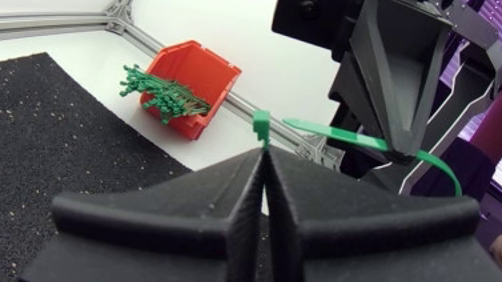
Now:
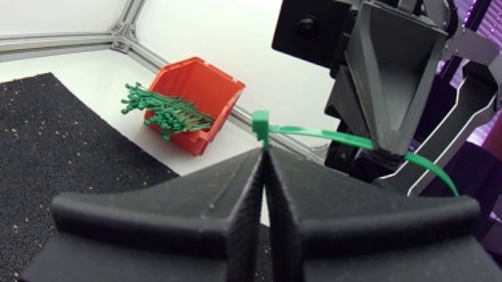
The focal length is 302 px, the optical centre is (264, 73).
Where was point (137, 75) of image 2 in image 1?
[132, 57]
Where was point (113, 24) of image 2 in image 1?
[109, 5]
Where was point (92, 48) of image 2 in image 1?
[87, 28]
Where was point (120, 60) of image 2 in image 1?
[115, 41]
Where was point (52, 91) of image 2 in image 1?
[47, 71]
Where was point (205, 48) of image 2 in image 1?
[202, 32]
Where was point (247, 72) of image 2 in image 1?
[243, 57]
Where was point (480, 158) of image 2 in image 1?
[468, 154]
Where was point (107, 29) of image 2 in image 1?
[102, 10]
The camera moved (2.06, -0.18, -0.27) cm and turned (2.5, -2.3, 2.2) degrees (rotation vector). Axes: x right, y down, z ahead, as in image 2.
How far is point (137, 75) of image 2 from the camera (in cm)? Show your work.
Same point in image 1: (132, 57)
Lens distortion: too large to triangulate
Estimated depth ≈ 74.7 cm
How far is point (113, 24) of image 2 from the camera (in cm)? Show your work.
Same point in image 1: (109, 5)
Lens distortion: too large to triangulate
Estimated depth ≈ 81.2 cm
